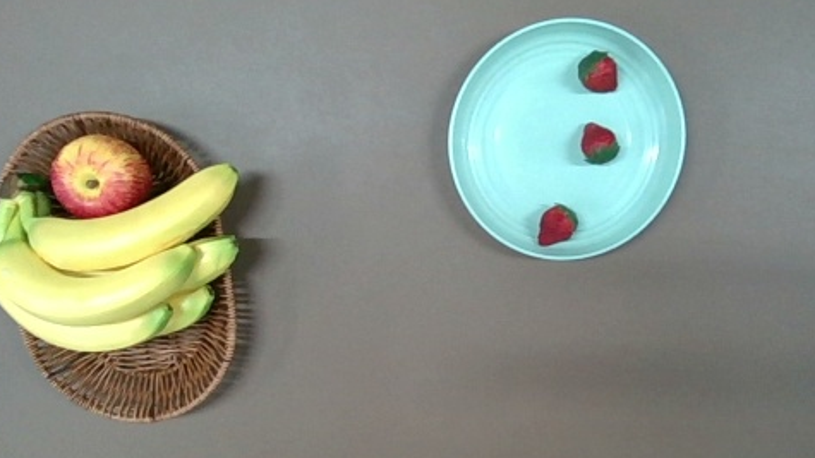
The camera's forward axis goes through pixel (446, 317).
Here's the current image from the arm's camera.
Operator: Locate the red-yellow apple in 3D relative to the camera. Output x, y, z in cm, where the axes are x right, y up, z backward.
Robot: [-27.8, 11.6, -53.1]
